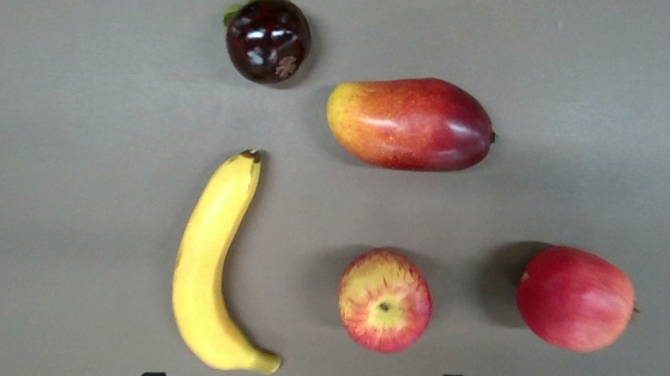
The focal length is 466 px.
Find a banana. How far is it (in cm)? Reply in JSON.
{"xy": [216, 268], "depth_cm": 36.9}
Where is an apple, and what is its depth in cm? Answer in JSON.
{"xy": [384, 301], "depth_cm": 33.7}
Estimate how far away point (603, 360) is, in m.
0.403
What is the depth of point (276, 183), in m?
0.387
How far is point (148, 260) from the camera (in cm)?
40.5
